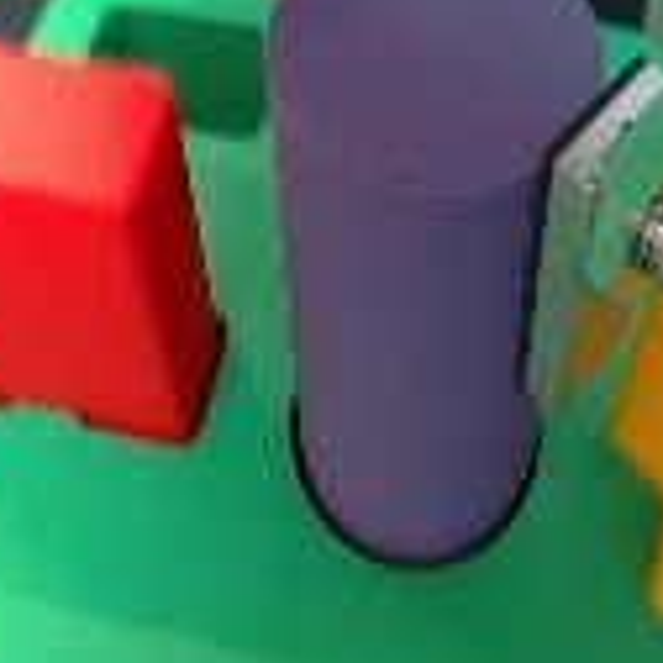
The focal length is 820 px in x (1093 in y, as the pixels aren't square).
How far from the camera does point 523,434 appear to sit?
5.88 inches

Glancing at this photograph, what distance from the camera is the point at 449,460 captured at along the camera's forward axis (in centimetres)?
14.1

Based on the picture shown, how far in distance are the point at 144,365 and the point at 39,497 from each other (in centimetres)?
3.2

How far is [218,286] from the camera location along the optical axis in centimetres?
19.4

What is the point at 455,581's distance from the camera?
0.157m

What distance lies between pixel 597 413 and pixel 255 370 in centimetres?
7.5

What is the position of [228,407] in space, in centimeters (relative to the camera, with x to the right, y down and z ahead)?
(-2.1, 1.2, 17.8)

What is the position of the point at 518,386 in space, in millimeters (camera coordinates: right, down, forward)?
(31, 7, 136)

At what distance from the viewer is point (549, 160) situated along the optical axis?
10.8 cm

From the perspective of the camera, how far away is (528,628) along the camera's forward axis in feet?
0.497

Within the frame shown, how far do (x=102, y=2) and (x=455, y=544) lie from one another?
0.163 metres

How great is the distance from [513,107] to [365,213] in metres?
0.023

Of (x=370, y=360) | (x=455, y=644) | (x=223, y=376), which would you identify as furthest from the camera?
(x=223, y=376)

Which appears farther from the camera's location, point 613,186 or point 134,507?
point 134,507

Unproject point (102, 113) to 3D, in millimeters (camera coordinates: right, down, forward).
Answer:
(-38, -28, 145)

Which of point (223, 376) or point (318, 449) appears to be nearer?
point (318, 449)

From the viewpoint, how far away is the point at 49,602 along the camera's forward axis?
15.9 centimetres

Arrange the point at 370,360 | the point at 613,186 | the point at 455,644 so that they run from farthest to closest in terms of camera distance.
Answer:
the point at 455,644
the point at 370,360
the point at 613,186

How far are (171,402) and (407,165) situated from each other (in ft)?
0.250

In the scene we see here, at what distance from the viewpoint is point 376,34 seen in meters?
0.125

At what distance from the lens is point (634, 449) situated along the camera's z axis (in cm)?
16.3

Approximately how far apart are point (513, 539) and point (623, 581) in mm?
22

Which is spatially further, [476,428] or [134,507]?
[134,507]
